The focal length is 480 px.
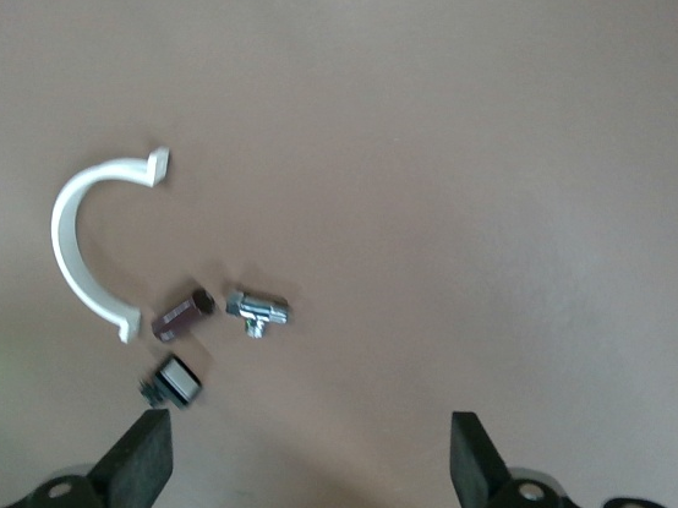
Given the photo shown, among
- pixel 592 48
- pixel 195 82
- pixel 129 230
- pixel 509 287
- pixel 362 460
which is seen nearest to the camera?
pixel 592 48

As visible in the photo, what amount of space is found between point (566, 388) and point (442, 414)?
0.401ft

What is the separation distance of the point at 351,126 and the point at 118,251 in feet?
0.855

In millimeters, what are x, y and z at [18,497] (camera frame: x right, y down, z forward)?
(-424, 323, 622)

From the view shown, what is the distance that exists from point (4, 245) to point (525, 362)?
0.532 meters

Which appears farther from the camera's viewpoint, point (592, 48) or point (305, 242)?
point (305, 242)

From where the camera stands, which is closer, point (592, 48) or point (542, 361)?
point (592, 48)

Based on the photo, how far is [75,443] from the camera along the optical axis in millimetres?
573

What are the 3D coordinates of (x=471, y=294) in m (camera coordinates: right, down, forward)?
(0.121, 0.037, 0.432)

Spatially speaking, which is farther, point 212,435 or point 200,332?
point 212,435

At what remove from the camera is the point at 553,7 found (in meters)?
0.341

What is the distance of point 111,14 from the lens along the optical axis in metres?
0.384

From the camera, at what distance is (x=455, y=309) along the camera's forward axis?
43.9 centimetres

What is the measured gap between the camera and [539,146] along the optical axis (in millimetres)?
377

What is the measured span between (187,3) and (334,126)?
0.149 m

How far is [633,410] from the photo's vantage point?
0.454m

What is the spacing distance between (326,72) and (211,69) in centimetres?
9.6

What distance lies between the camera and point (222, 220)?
1.438 ft

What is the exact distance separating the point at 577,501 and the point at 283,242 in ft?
1.375

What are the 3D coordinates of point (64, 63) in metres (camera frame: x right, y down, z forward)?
(-0.235, -0.163, 0.404)

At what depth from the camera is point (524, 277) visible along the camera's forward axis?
1.375 feet

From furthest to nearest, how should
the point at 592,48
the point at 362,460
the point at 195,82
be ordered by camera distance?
1. the point at 362,460
2. the point at 195,82
3. the point at 592,48

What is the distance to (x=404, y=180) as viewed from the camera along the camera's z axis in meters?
0.402
